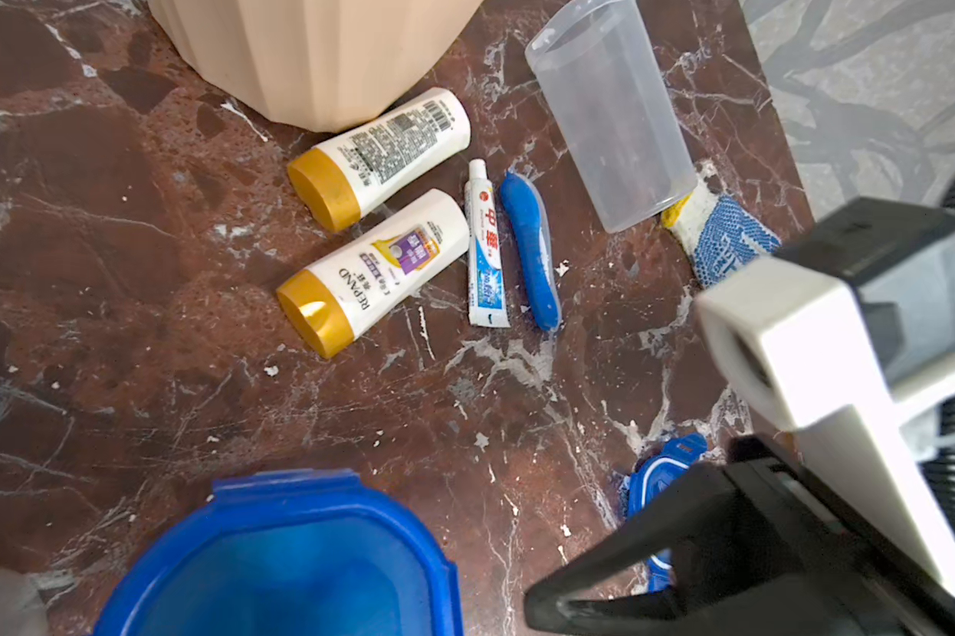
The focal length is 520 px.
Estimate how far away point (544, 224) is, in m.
0.360
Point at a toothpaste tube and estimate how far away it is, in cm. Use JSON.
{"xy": [487, 290], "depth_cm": 33.5}
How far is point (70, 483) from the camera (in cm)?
21.8
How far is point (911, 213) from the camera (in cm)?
10.7
